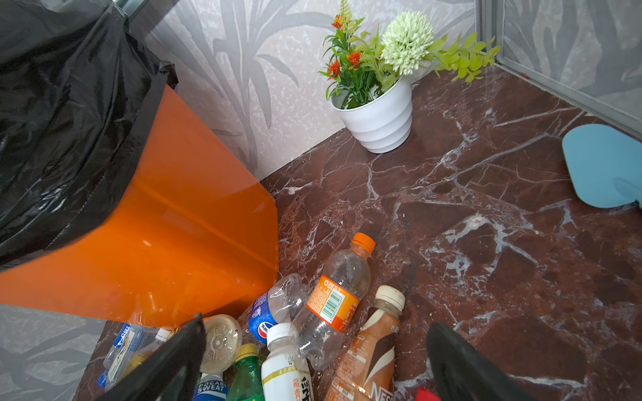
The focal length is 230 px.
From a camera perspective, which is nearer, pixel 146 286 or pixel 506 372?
pixel 506 372

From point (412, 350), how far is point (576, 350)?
13.3cm

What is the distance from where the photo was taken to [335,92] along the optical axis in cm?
39.3

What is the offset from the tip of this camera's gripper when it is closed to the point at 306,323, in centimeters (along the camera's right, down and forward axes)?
(-0.7, 8.5, 17.5)

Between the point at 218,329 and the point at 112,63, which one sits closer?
the point at 112,63

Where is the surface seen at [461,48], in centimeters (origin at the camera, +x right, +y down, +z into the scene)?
(18.2, -17.6, 27.6)

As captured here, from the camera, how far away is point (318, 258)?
1.244 ft

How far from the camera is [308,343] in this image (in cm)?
26.0

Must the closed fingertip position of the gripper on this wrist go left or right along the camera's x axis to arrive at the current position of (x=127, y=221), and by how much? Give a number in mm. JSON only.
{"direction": "left", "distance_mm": 181}

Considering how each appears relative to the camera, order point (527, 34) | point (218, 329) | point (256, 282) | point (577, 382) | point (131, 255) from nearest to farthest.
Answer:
point (577, 382) → point (131, 255) → point (218, 329) → point (256, 282) → point (527, 34)

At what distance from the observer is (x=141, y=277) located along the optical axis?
0.277 meters

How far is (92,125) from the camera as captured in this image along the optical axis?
208mm

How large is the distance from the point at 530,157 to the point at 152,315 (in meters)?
0.584

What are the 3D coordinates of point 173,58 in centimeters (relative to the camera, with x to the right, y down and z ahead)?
(-26.9, -26.0, 43.5)

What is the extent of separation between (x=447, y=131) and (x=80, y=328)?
3.485ft

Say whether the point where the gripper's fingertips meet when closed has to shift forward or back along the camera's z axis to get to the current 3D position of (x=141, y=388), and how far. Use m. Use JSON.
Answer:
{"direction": "back", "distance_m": 0.033}

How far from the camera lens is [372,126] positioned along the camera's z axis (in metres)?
0.366

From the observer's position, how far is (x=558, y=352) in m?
0.195

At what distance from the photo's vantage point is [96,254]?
233 millimetres

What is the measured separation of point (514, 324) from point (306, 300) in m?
0.230

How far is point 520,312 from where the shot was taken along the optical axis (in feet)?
0.721

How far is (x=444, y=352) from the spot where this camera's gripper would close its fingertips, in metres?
0.050

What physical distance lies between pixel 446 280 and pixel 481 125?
237 mm

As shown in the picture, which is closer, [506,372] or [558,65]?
[506,372]

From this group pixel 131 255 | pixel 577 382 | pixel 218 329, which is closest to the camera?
pixel 577 382

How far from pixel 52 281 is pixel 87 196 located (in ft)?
0.468

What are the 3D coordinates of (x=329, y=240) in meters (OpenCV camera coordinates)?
(0.029, 0.061, 0.388)
